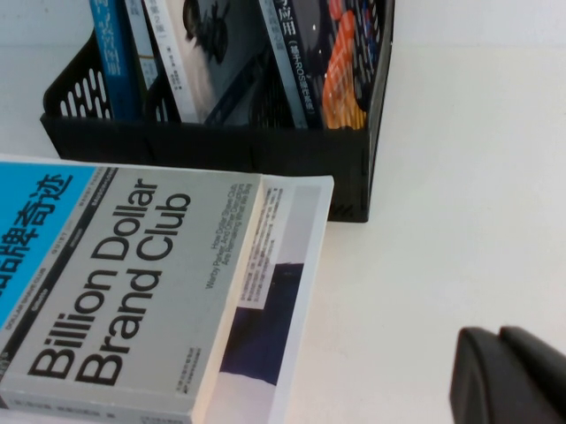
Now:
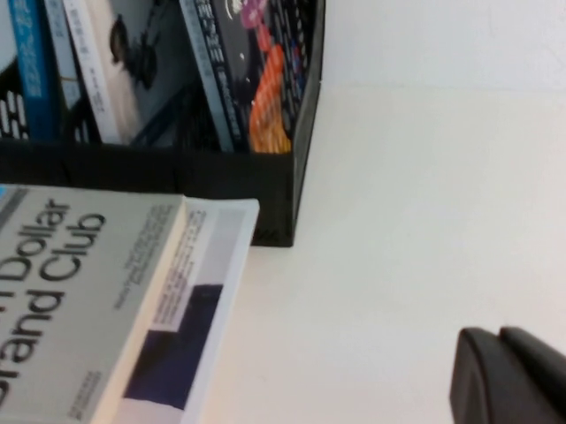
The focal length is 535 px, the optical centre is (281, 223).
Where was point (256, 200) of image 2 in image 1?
[331, 177]
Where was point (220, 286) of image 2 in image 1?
[301, 265]
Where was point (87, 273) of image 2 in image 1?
[179, 253]
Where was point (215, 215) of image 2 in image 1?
[291, 192]
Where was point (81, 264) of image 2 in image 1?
[173, 244]
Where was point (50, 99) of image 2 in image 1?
[129, 77]
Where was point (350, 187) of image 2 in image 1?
[422, 155]
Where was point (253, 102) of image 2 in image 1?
[325, 75]
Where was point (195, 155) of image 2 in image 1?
[273, 134]
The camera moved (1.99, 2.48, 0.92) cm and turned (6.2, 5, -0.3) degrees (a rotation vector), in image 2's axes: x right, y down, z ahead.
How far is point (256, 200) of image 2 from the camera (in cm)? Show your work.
Same point in image 1: (331, 177)
Lens distortion: small
Without the rotation = (331, 177) rotated by (-6.2, -5, 0.3) degrees = (284, 235)
Parallax in y = 235 - 200 = 35 px
Pixels from centre = 235 - 223 = 12 px
Depth = (focal length × move down - pixels from centre × move ahead) / parallax = (535 × 2.48 - 12 × 0.92) / 35 = (1326.8 - 11.04) / 35 = 1315.76 / 35 = 37.6 cm
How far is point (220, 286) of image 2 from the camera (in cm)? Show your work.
Same point in image 1: (301, 265)
Lens distortion: small
Without the rotation = (301, 265) rotated by (-6.2, -5, 0.3) degrees = (254, 324)
Parallax in y = 324 - 286 = 38 px
Pixels from centre = 324 - 223 = 101 px
Depth = (focal length × move down - pixels from centre × move ahead) / parallax = (535 × 2.48 - 101 × 0.92) / 38 = (1326.8 - 92.92) / 38 = 1233.88 / 38 = 32.5 cm
